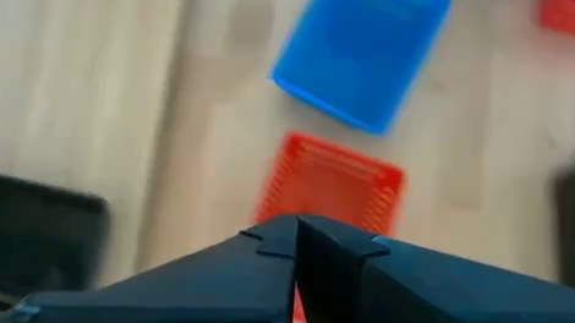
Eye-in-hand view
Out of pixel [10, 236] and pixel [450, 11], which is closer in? Pixel [10, 236]
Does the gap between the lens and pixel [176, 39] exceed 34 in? Nope
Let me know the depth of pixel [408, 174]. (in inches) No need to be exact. 17 in
